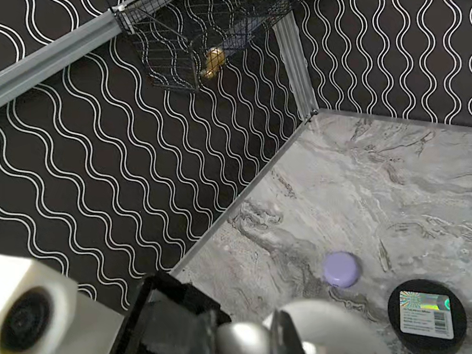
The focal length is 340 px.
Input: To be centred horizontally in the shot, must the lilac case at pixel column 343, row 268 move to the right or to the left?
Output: left
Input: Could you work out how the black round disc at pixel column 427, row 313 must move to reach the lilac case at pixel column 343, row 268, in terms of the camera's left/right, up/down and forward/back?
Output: left: 7.4 cm; up: 1.9 cm; forward: 8.8 cm
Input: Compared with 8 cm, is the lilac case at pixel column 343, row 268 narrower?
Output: yes
